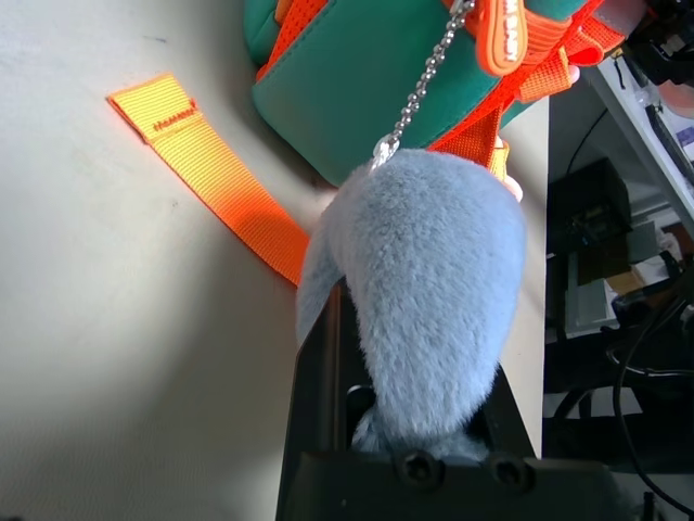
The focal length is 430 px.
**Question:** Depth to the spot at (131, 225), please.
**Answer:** 5.5 inches.

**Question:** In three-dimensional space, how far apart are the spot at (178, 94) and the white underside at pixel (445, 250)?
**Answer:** It's about 5.3 inches.

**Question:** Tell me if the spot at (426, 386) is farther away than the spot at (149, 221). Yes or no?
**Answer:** no

